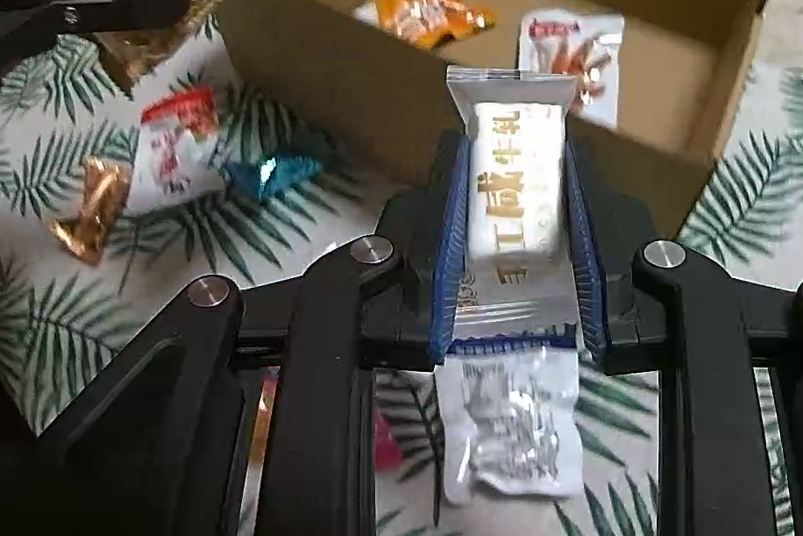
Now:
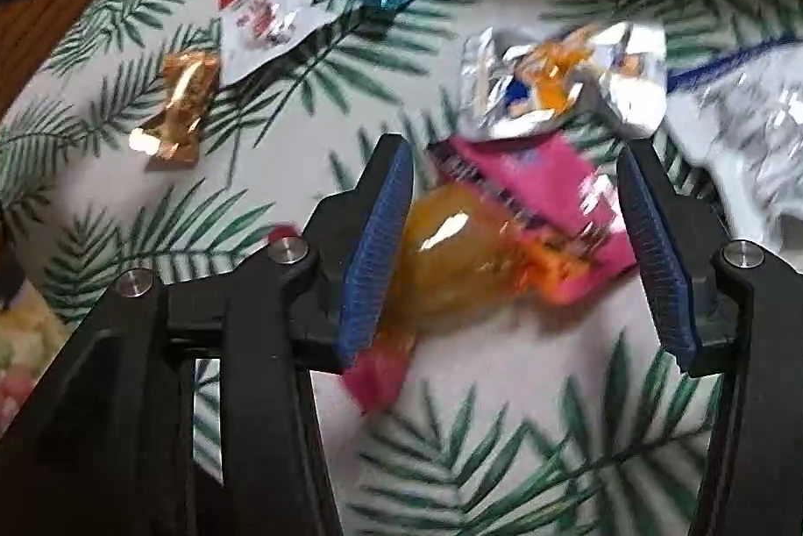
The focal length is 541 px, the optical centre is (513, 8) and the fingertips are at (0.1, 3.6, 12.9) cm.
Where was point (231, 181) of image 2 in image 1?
[122, 291]
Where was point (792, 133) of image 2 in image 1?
[513, 427]
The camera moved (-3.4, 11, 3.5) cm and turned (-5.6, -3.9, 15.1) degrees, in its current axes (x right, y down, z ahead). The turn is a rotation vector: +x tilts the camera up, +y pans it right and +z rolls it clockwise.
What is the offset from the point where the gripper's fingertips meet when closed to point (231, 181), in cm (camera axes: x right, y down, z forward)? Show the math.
Same point in image 1: (122, 291)
Lens distortion: too large to triangulate
Depth by eye ≈ 20.5 cm
Right of the camera ≈ -12.3 cm
Down from the camera ≈ 7.5 cm
Offset = (right, down, depth) - fingertips = (-12.3, 7.5, 20.5) - (0.1, 3.6, 12.9) = (-12.4, 3.9, 7.6) cm
Is that point where the fingertips would close? no
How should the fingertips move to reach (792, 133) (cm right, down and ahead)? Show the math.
Same point in image 1: (513, 427)
Lens distortion: too large to triangulate
Depth by eye ≈ 15.6 cm
Right of the camera ≈ 9.1 cm
Down from the camera ≈ 4.1 cm
Offset = (right, down, depth) - fingertips = (9.1, 4.1, 15.6) - (0.1, 3.6, 12.9) = (9.0, 0.5, 2.7) cm
Is that point where the fingertips would close? no
